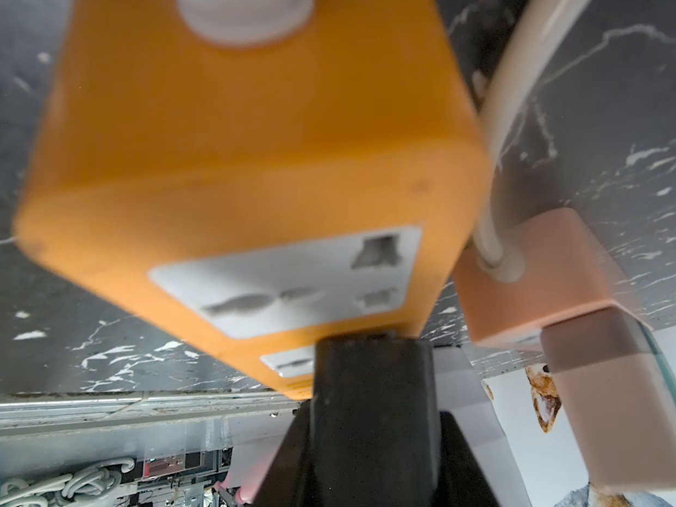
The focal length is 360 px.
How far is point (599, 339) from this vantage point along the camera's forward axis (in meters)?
0.11

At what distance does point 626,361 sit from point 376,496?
0.09 metres

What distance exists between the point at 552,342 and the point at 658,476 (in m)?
0.04

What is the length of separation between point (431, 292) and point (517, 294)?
0.06 metres

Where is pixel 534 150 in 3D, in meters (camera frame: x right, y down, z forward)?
(0.050, -0.025, 0.086)

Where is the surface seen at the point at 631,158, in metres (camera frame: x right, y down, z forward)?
(0.085, -0.026, 0.095)

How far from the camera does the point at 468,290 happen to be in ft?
0.43

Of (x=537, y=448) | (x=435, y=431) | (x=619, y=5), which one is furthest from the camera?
(x=537, y=448)

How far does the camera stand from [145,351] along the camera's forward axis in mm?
182

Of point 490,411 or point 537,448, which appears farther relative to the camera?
point 537,448

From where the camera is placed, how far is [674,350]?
52.2cm

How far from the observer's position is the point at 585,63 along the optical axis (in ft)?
0.21

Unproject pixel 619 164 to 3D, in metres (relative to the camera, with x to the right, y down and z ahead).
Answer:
(0.083, -0.025, 0.097)

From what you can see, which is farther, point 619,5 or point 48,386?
point 48,386

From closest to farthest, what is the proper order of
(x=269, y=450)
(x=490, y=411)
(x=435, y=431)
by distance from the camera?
(x=435, y=431), (x=490, y=411), (x=269, y=450)

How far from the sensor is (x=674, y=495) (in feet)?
1.65

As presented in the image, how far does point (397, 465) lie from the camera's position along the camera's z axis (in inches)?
2.87

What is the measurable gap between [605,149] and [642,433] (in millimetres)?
76

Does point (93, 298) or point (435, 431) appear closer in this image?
point (435, 431)

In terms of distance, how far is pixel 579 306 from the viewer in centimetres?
10.5

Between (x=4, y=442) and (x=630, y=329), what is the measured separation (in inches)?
15.95

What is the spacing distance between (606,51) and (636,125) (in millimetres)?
32

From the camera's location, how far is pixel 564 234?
0.368 ft
